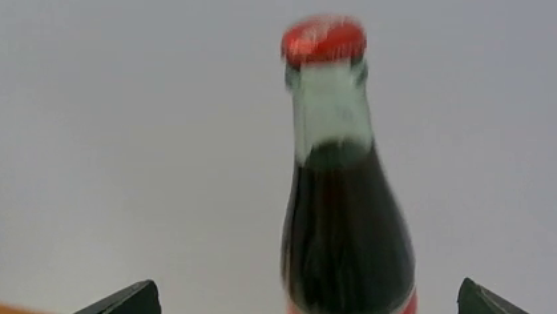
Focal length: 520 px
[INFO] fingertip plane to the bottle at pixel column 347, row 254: 1.7 in
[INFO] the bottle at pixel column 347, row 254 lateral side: right
